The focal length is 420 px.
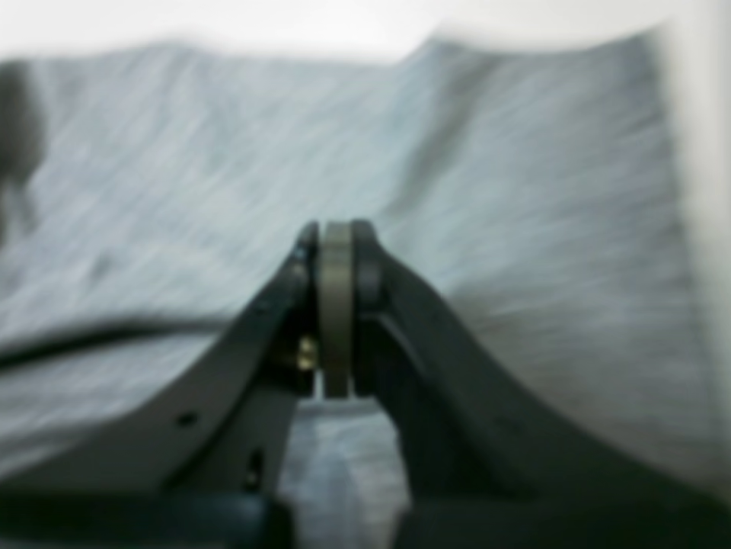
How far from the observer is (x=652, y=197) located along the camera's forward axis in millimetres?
202

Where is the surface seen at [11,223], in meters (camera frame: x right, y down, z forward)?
(-0.184, -0.026, 0.207)

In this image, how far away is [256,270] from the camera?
0.638 ft

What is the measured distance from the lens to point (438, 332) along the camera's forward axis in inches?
3.11

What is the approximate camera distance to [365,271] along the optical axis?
0.307 feet

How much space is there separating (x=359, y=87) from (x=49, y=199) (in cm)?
17.3

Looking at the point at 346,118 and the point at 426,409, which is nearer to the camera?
the point at 426,409

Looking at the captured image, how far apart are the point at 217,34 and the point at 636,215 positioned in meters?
0.24

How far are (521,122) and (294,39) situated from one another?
0.13m

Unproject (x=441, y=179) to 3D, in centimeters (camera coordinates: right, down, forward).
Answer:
(3.7, -4.7, 20.9)

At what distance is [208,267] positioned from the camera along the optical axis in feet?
0.64

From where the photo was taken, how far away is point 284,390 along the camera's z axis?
0.09 metres

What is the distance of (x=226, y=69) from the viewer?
0.22m

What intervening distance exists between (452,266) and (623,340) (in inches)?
3.14

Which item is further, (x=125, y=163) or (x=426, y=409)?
(x=125, y=163)

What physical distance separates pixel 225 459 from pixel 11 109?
0.885 feet

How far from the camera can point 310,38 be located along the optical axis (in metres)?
0.23

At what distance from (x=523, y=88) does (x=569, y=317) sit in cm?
11.7

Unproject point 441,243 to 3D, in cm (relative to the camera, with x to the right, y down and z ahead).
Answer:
(3.6, -1.5, 20.0)

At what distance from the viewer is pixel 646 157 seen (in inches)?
8.11
